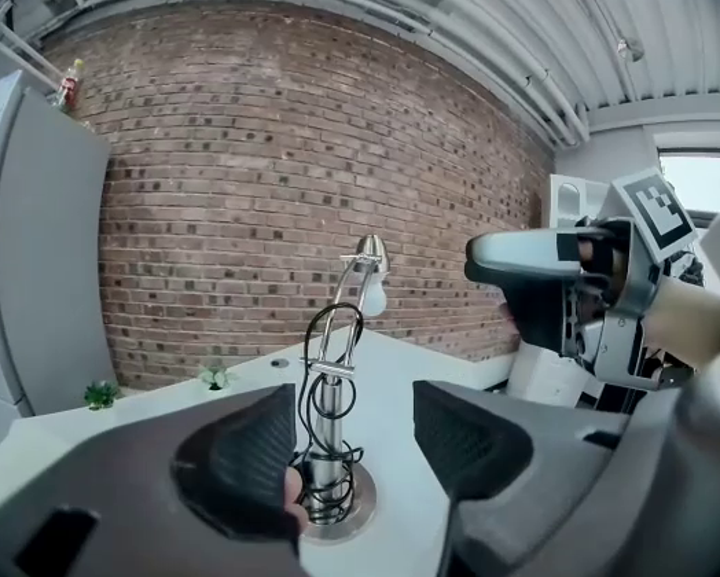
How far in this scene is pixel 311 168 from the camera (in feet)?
2.700

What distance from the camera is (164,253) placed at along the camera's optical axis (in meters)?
0.658

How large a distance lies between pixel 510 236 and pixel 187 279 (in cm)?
101.7

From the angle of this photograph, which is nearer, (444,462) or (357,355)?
(444,462)

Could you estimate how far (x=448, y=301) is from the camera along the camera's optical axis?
1.287 m

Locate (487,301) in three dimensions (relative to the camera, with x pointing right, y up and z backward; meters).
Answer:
(0.980, -0.104, -1.464)

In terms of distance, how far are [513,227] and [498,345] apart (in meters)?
1.047

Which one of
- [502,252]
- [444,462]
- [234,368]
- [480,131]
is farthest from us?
[480,131]

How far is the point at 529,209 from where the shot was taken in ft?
5.035

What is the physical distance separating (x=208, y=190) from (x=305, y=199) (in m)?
0.415

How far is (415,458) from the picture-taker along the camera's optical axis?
0.319 meters

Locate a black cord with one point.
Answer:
(318, 407)

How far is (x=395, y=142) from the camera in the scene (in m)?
0.943

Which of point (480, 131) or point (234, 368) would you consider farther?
point (480, 131)

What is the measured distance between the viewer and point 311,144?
800mm

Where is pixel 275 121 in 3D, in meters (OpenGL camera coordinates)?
(-0.367, 0.730, -0.718)

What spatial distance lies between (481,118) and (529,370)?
74.09 inches

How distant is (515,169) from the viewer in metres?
1.377
